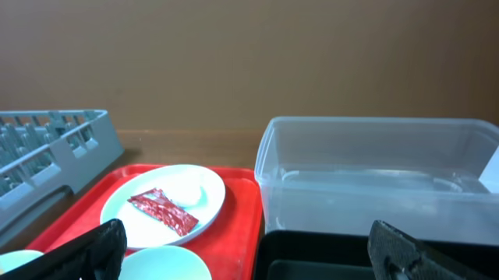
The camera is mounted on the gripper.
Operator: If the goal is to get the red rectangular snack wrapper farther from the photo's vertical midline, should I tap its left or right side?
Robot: right
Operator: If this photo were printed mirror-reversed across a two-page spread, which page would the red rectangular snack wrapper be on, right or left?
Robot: right
